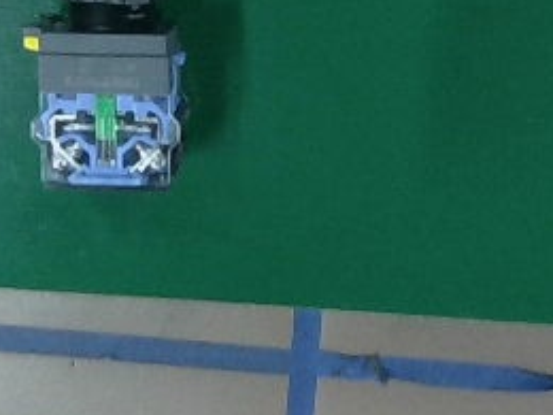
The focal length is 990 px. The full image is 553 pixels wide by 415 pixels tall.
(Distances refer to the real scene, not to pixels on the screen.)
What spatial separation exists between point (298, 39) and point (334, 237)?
56 mm

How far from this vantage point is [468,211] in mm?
277

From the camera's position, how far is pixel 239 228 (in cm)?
27.8

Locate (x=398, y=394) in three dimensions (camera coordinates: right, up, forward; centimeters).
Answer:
(4.4, -6.7, 36.7)

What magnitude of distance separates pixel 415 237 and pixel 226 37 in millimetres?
76

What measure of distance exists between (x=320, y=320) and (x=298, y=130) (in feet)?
0.35

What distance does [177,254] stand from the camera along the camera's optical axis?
0.28 metres

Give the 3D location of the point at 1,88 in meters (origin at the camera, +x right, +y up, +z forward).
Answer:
(-0.077, 0.033, 0.271)

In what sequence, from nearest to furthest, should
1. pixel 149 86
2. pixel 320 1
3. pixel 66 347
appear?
pixel 149 86, pixel 320 1, pixel 66 347

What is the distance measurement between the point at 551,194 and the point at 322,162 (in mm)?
64

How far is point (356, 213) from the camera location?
277 mm

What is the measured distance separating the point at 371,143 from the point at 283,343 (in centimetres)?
11.3

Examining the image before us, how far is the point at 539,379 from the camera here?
366 millimetres

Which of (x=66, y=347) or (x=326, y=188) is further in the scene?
(x=66, y=347)

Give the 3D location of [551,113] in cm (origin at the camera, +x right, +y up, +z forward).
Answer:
(7.5, 2.6, 27.1)

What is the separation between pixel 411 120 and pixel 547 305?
2.51 inches

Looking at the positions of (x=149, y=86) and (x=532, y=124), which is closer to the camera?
(x=149, y=86)

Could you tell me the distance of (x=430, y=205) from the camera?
0.907ft

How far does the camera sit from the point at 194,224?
0.912 feet

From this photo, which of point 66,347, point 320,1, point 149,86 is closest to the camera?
point 149,86

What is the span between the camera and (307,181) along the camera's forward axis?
0.28m

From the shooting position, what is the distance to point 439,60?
0.880 feet

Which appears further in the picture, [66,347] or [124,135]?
[66,347]
